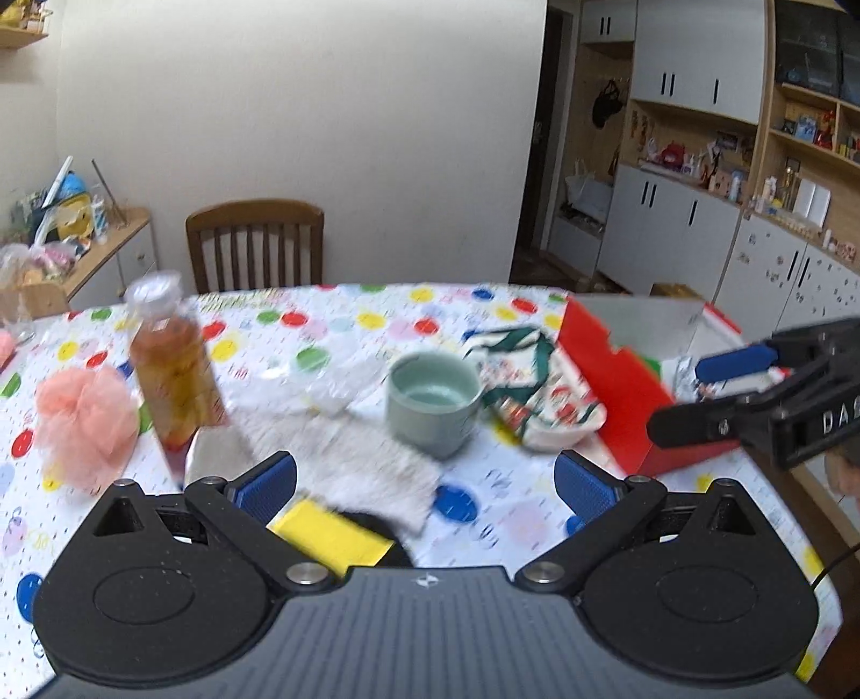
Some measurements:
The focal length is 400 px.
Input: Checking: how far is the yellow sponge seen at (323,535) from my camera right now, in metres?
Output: around 0.264 metres
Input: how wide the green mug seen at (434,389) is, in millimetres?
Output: around 80 millimetres
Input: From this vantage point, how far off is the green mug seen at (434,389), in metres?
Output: around 0.408 metres
